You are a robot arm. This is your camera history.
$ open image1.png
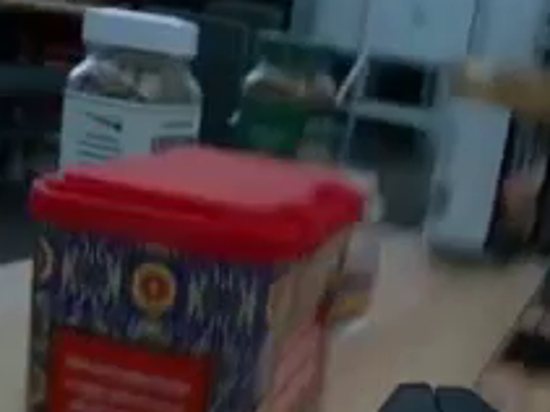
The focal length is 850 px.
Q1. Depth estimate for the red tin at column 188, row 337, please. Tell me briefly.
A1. Roughly 0.140m from the viewpoint.

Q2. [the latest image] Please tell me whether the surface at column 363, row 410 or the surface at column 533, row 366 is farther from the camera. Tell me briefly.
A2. The surface at column 533, row 366, by depth.

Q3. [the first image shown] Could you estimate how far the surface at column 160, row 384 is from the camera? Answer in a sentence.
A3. The depth is 0.143m.

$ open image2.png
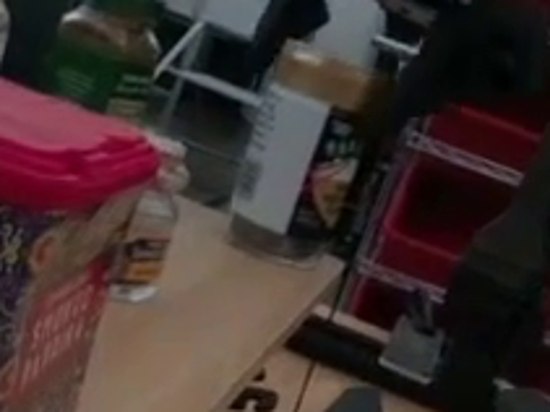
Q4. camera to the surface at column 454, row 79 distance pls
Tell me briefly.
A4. Maybe 0.455m.

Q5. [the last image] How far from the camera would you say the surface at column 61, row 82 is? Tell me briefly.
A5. Looks like 0.410m.

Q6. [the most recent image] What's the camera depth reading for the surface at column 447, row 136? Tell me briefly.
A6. 2.017m or so.

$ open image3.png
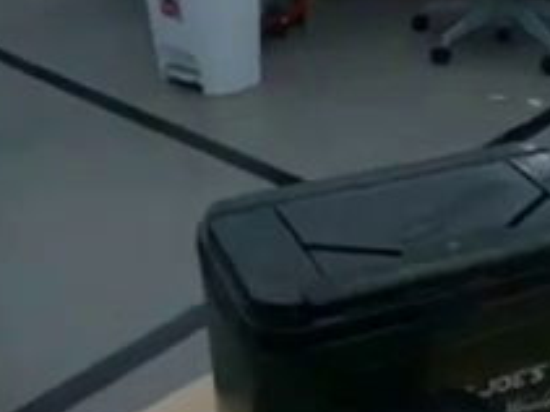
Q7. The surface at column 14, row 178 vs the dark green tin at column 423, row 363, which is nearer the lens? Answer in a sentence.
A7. The dark green tin at column 423, row 363 is closest.

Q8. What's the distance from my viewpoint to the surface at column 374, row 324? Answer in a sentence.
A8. I'd say 0.105m.

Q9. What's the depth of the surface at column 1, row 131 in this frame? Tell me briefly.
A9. 2.602m or so.

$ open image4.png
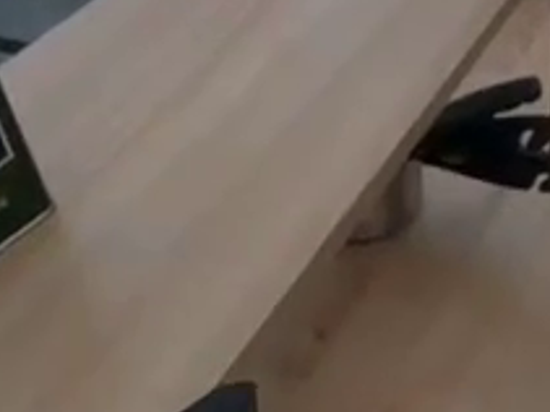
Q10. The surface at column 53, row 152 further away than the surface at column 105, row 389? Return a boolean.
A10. True

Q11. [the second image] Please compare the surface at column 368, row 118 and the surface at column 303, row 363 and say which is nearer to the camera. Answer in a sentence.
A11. That's the surface at column 368, row 118.

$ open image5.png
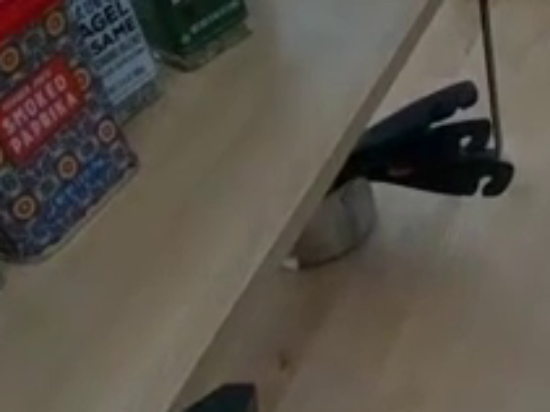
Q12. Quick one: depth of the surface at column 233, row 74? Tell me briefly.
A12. About 0.384m.

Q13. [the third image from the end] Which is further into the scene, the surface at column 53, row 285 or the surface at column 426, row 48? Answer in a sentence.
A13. The farther one is the surface at column 426, row 48.

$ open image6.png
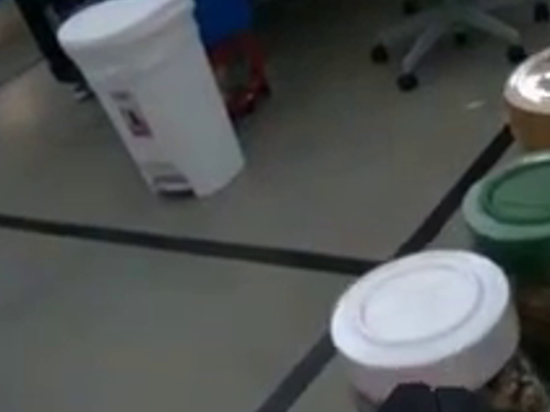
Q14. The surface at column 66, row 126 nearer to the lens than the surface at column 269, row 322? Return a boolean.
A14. False

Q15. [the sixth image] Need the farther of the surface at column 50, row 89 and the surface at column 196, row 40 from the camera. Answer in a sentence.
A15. The surface at column 50, row 89 is the more distant one.

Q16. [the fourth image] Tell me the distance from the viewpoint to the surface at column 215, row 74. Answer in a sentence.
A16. Its depth is about 0.366m.

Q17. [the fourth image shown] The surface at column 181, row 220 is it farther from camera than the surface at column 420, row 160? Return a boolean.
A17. False

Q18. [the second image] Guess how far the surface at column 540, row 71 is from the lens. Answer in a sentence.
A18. That's 0.450m.

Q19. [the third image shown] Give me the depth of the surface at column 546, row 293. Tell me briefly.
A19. About 0.111m from the camera.

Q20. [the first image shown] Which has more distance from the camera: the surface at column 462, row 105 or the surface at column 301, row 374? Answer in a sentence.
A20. That's the surface at column 462, row 105.

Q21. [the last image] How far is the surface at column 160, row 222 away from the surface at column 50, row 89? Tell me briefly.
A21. 1.976m

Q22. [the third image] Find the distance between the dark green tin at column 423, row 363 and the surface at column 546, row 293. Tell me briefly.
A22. Estimated: 0.019m.

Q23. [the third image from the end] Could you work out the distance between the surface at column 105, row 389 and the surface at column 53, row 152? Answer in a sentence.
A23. It's about 0.126m.

